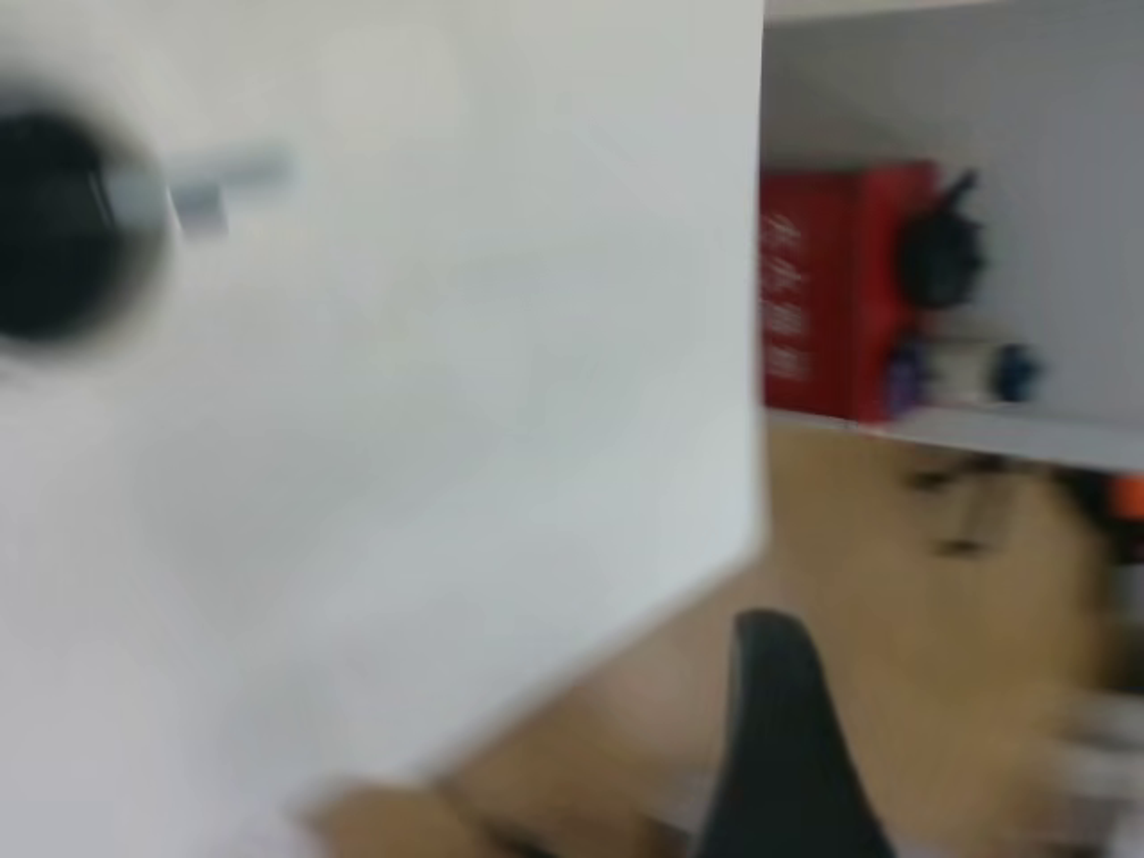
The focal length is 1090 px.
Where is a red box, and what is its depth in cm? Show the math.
Pixel: (835, 313)
Edges: (849, 172), (849, 419)
Size in pixels = 419 − 172 = 247 px
True size ≈ 34.4 cm
Distance from the camera = focal length × true size ÷ size in pixels = 1090 × 34.4 ÷ 247 = 151.8 cm
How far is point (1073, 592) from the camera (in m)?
4.159
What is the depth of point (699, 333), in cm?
79.4
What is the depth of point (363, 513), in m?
0.565
